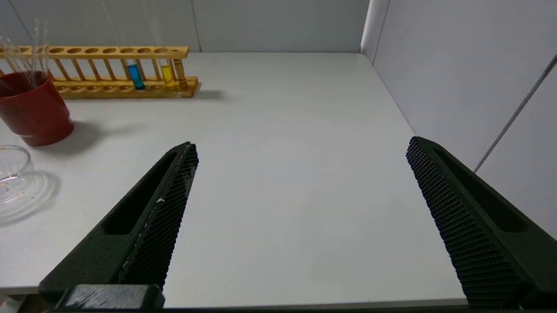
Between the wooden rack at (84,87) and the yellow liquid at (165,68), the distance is 15.9 cm.
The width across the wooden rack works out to 9.0 cm.
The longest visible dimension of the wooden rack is 24.2 cm.
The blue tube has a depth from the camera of 51.0 cm.
